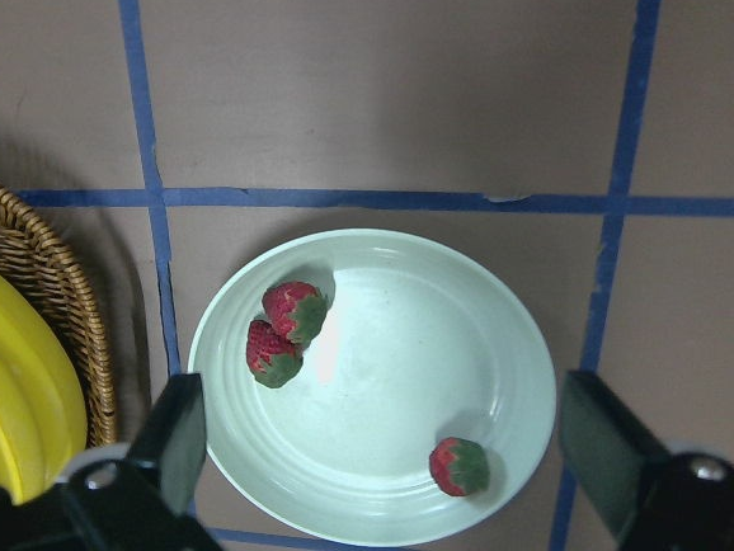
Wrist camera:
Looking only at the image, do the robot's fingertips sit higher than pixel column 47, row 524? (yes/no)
Yes.
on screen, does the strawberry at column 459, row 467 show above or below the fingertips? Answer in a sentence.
In the shot, the strawberry at column 459, row 467 is below the fingertips.
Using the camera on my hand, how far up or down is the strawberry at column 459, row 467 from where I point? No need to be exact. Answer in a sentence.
In the gripper frame, the vertical correction needed to align with the strawberry at column 459, row 467 is 0.11 meters down.
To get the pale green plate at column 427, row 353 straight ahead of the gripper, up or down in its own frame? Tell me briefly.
It's down.
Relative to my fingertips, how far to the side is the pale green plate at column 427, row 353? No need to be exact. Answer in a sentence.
Taken left-right from the claw, the pale green plate is located 0.03 meters right.
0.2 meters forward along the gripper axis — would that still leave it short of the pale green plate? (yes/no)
No
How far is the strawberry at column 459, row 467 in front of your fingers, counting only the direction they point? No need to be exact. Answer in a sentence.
The gripper's remaining advance to be level with the strawberry at column 459, row 467 is 0.14 meters.
